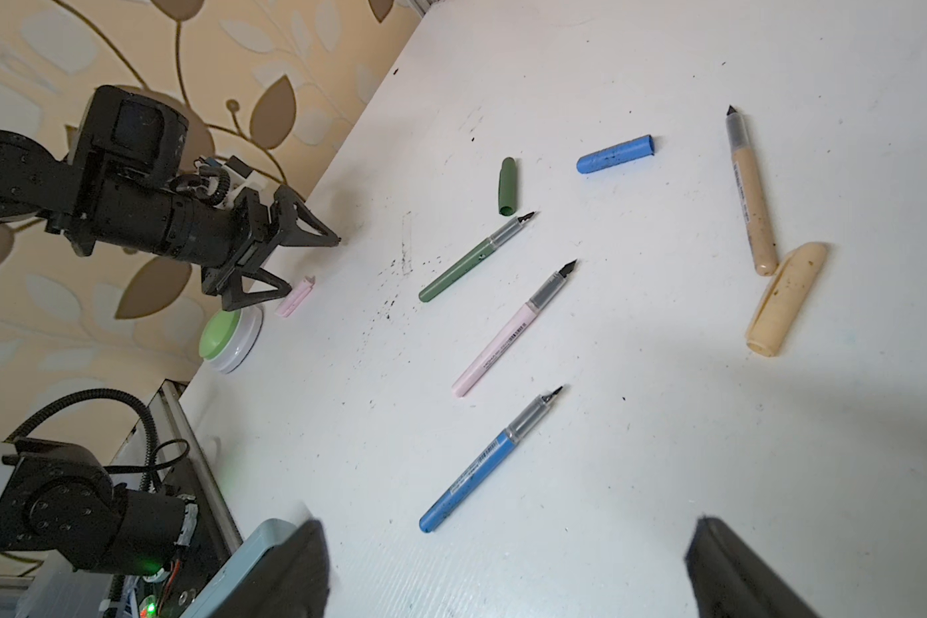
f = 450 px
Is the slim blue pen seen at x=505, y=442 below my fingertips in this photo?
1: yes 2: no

2

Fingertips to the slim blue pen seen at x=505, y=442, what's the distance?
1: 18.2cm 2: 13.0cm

1

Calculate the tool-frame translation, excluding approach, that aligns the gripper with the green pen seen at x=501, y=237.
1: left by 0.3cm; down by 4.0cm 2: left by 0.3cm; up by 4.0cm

1

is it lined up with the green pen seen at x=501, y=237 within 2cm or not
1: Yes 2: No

2

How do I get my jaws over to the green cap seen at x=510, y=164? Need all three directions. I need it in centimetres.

Right by 0.5cm; up by 0.2cm; forward by 34.6cm.

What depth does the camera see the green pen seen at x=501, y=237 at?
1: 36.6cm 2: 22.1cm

1

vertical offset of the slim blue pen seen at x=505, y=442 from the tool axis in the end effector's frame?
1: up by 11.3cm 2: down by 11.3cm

2

